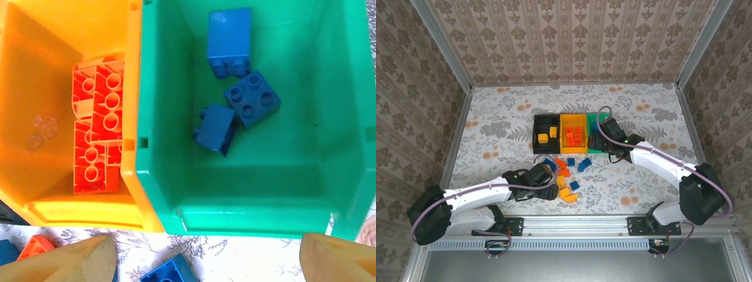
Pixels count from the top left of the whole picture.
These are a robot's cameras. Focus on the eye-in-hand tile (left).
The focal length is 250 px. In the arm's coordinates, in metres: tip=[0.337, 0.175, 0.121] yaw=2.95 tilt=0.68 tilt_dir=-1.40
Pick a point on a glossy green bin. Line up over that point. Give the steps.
Glossy green bin: pixel (355, 126)
Where the gripper would land: (235, 227)
Offset right in the picture ≈ 0.065 m
Offset up in the picture ≈ 0.050 m
Picture right, in the arm's axes = (cos(yaw), sin(yaw)) = (cos(2.95), sin(2.95)) = (-0.982, 0.190)
Picture up, in the arm's axes = (-sin(yaw), cos(yaw)) = (-0.190, -0.982)
Move = offset right · picture right + offset up · picture up = 0.065 · (-0.982, 0.190) + 0.050 · (-0.190, -0.982) = (-0.073, -0.037) m
New position = tip + move = (0.337, 0.175) + (-0.073, -0.037) = (0.264, 0.138) m
Distance to move = √((-0.073)² + (-0.037)²) = 0.082 m
Lined up before moving (within 0.02 m)? 0.082 ≥ 0.02, so no
